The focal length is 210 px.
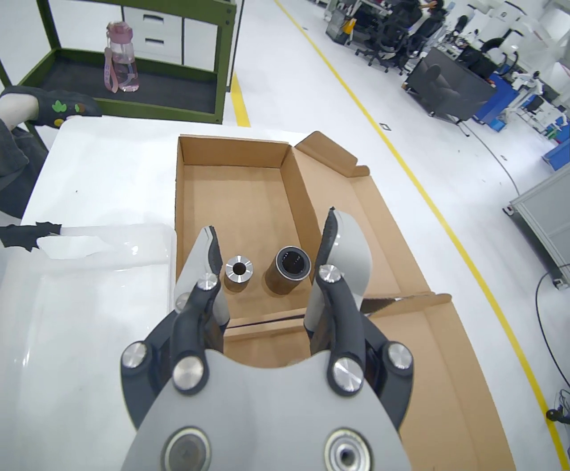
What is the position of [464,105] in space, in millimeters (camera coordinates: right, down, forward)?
(2671, -1760, 2821)

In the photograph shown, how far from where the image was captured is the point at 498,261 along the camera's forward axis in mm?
1607

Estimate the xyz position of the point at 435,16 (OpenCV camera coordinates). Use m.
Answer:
(2.358, -3.154, 2.801)

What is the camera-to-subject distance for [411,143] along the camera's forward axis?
7.204 ft

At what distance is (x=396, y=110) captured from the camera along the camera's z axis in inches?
101.13

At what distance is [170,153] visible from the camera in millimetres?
432

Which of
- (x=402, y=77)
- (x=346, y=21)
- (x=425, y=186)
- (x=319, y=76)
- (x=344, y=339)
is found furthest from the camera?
(x=402, y=77)

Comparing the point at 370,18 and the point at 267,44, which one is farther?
the point at 370,18

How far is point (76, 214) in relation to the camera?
1.065 ft

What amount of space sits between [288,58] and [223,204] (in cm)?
284.5

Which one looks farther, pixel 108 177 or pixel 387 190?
pixel 387 190

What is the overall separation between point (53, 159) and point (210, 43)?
162.0 cm

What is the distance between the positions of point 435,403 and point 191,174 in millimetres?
555

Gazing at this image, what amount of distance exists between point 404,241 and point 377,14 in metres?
4.365

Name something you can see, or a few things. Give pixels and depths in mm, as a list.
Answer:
- bushing (238,271): 306 mm

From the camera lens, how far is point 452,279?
133.8 centimetres

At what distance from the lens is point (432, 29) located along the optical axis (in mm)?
2967

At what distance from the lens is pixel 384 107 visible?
250.4 centimetres
